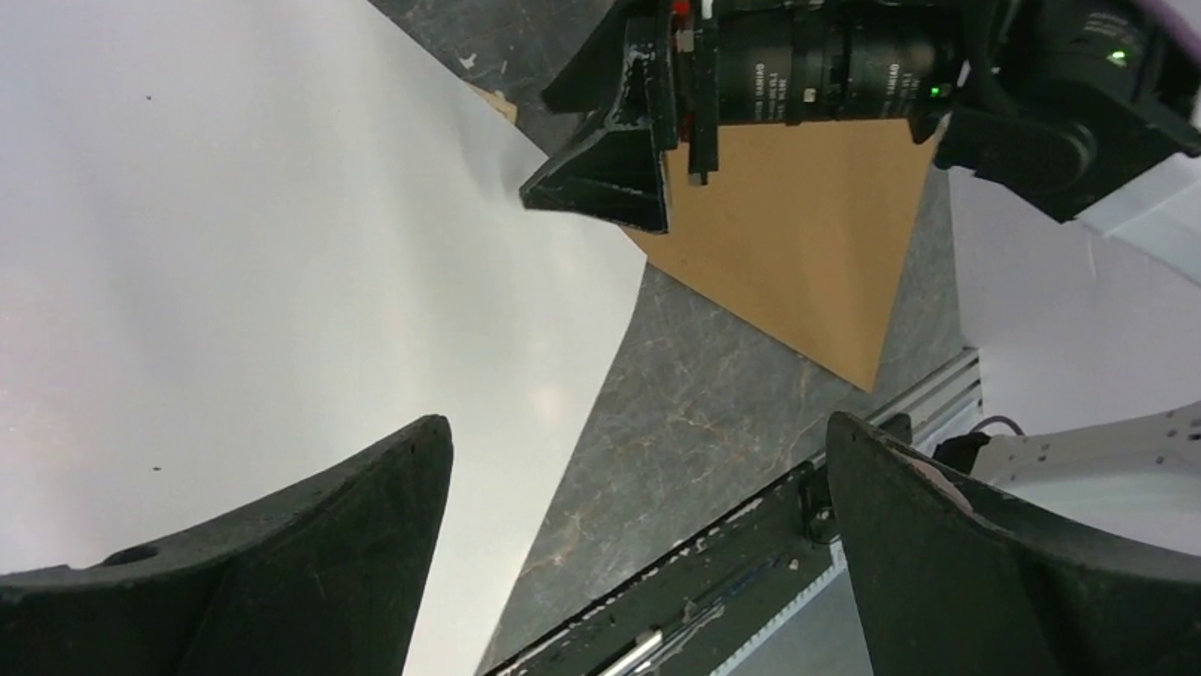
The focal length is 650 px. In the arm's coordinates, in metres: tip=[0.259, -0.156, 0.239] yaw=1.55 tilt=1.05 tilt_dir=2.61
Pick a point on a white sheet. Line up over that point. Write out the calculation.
White sheet: at (287, 281)
Spot straight below the gripper: (344, 374)
Error right in the picture ≈ -0.025 m
Error up in the picture ≈ 0.046 m
Picture right, in the arm's axes = (cos(yaw), sin(yaw)) = (cos(1.55), sin(1.55)) = (0.021, 1.000)
Picture up, in the arm's axes = (-sin(yaw), cos(yaw)) = (-1.000, 0.021)
Move = error right × picture right + error up × picture up = -0.025 × (0.021, 1.000) + 0.046 × (-1.000, 0.021) = (-0.047, -0.024) m
New position = tip + move = (0.259, -0.156) + (-0.047, -0.024) = (0.212, -0.180) m
Length of the move = √((-0.047)² + (-0.024)²) = 0.053 m
Already lined up (within 0.02 m)? 0.053 ≥ 0.02, so no
